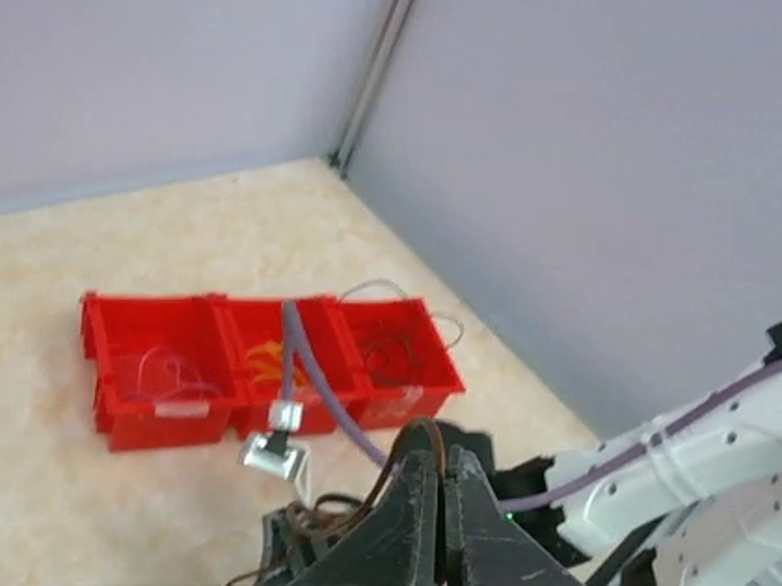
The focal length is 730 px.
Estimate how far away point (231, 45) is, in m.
0.864
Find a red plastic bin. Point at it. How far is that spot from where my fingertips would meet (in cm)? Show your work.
Where the fingertips would meet: at (444, 468), depth ≈ 14.9 cm
Red plastic bin: at (166, 369), depth ≈ 74.2 cm
Forward = object depth − fingertip depth = 74.2 − 14.9 = 59.3 cm
Right of the fingertips ≈ -28.0 cm
Down from the fingertips ≈ -2.5 cm
Straight-line distance = √(forward² + right² + down²) = √(59.3² + (-28.0)² + (-2.5)²) = 65.6 cm
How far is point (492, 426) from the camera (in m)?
0.891
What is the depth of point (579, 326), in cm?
100.4
